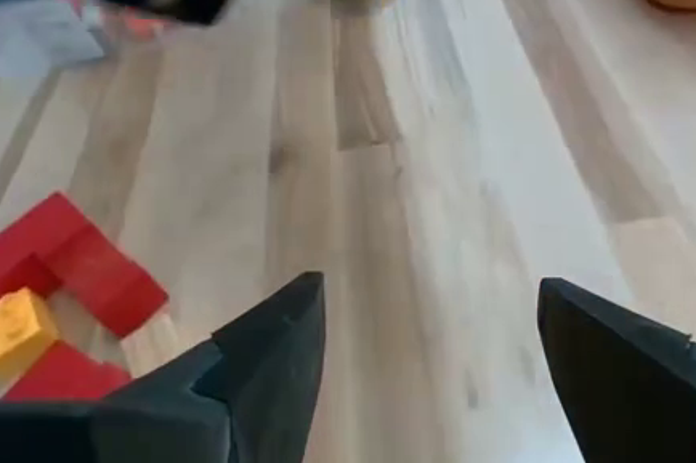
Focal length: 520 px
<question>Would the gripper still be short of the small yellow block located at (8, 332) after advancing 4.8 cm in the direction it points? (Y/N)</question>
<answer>Y.</answer>
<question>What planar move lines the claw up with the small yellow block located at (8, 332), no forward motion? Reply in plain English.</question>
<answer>Lining up the fingers on the small yellow block located at (8, 332) means moving them 19.0 cm to the left and 8.4 cm down.</answer>
